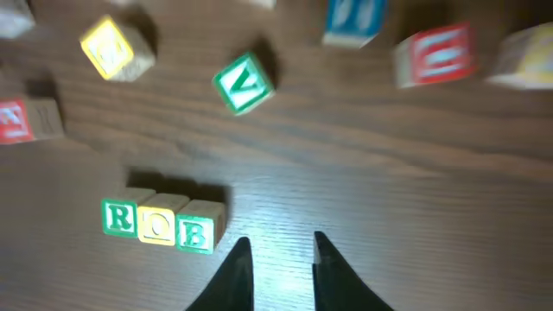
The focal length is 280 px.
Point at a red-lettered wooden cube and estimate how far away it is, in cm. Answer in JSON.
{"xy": [435, 60], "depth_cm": 16.6}
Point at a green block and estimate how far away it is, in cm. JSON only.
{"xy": [243, 83], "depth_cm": 18.4}
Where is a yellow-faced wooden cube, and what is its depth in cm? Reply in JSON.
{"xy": [158, 210], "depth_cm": 21.2}
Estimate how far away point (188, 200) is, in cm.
23.5
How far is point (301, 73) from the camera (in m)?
0.207
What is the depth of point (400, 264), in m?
0.226
